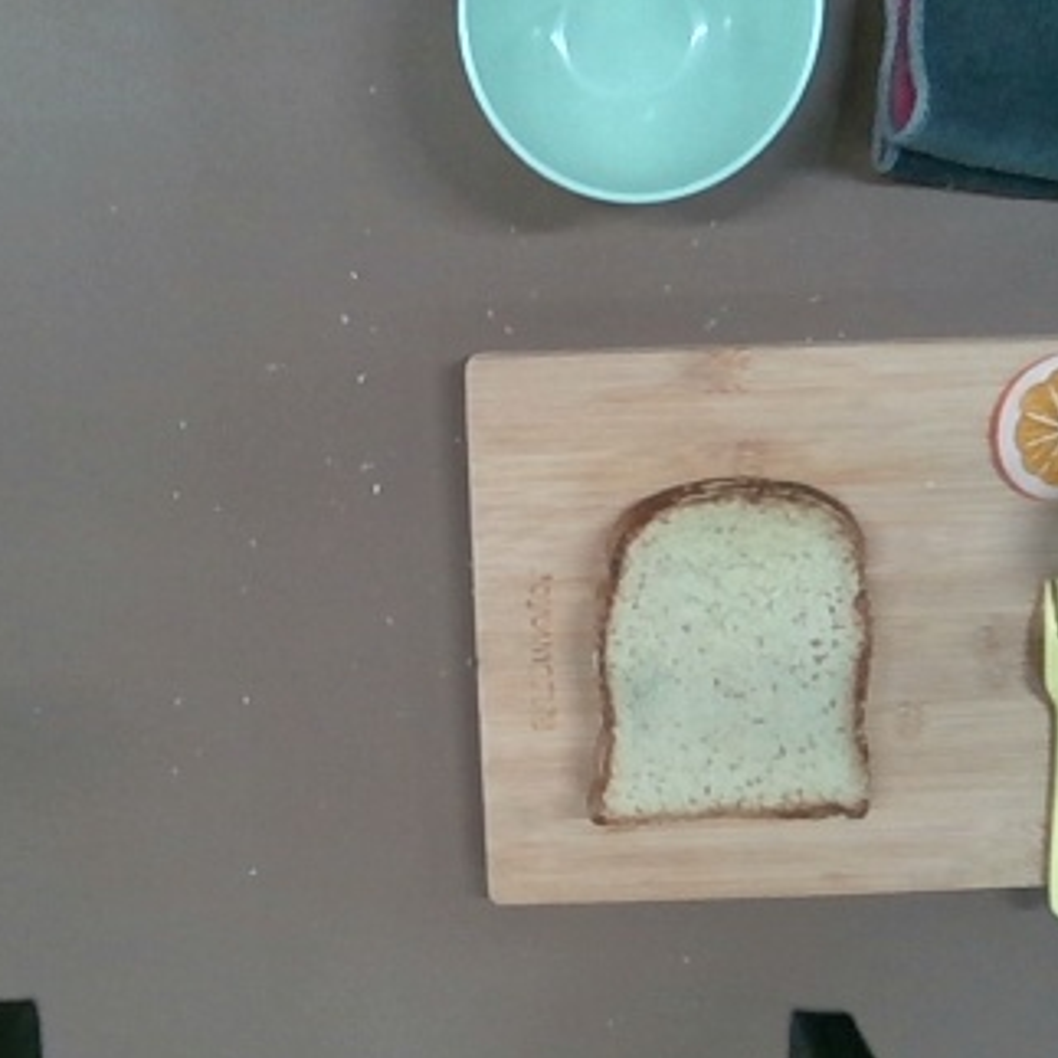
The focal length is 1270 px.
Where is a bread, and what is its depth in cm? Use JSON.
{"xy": [738, 614], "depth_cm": 50.6}
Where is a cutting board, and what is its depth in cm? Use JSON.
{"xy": [876, 424], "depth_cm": 49.4}
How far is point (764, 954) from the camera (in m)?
0.58
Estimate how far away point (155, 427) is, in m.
0.51
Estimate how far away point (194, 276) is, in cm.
49.1
